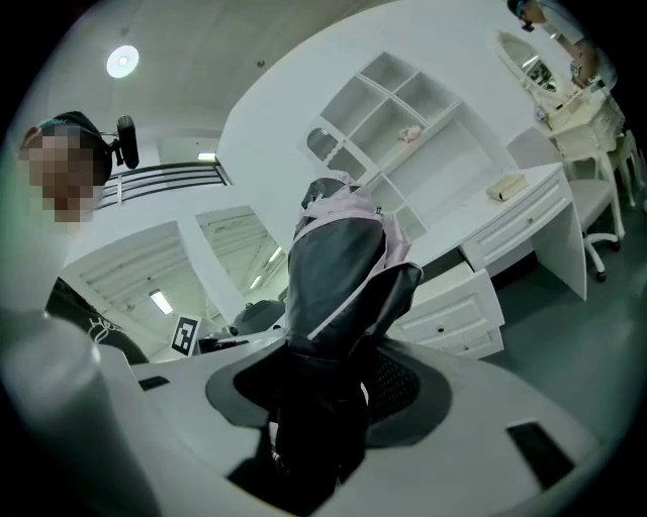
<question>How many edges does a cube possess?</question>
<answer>A cube possesses twelve edges.</answer>
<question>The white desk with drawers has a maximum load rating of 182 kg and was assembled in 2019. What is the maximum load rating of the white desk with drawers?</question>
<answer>The maximum load rating of the white desk with drawers is 182 kg.</answer>
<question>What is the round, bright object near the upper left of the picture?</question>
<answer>It is a ceiling light.</answer>
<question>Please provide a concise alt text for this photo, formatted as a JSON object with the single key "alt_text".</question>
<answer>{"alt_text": "Fisheye view from a gripper holding a dark and pale pink fabric item in a room with white furniture."}</answer>
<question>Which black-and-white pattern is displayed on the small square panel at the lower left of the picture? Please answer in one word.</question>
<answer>Blocky</answer>
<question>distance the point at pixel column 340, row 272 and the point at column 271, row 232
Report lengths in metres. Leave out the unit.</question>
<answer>2.1</answer>
